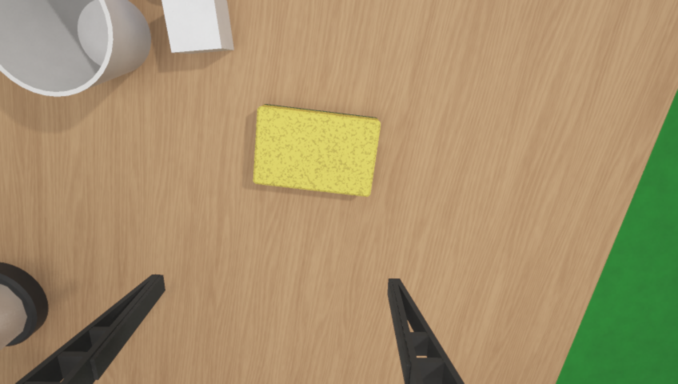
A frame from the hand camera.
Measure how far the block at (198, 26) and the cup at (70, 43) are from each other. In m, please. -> About 0.119m
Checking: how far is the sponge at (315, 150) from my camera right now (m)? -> About 0.355m
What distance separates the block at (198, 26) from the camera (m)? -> About 0.313m
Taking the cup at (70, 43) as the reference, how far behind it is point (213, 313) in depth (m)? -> About 0.094m
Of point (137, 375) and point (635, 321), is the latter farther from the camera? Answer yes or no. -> Yes
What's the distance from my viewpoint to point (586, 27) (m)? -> About 0.348m
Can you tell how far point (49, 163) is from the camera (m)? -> About 0.387m
